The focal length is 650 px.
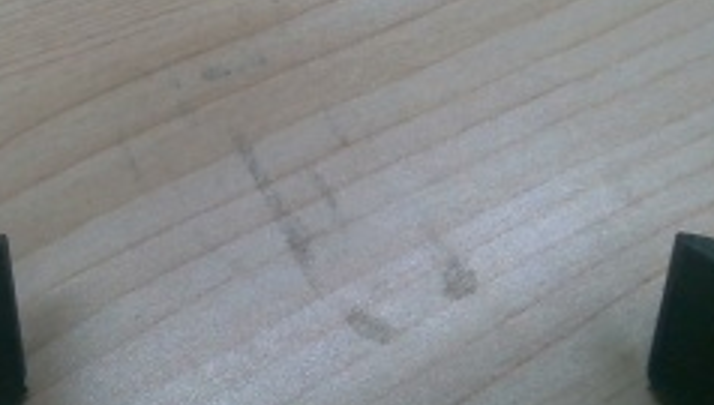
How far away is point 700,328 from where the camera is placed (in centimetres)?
8.6

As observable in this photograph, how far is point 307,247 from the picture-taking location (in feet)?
0.36

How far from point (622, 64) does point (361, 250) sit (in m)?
0.07

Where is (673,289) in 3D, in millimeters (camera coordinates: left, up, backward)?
(-40, -11, -90)

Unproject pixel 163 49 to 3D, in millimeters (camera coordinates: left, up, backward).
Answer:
(38, 30, -125)

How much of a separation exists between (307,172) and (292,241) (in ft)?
0.04

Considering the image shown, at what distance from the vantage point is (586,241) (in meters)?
0.12

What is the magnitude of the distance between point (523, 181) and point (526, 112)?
1.5 centimetres

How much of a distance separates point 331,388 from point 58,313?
0.05m

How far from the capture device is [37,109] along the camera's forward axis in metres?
0.12

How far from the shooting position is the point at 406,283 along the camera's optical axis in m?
0.11

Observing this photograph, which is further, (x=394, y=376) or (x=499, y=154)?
(x=499, y=154)

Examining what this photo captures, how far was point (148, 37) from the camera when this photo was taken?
126 mm

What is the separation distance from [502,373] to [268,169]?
52 mm

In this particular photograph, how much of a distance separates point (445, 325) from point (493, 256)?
15 millimetres

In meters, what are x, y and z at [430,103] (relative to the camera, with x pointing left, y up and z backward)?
(-0.013, 0.019, -0.127)

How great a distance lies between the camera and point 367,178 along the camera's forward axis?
0.12 m

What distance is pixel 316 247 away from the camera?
0.365ft

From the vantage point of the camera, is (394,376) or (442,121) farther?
(442,121)

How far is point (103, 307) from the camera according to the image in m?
0.10
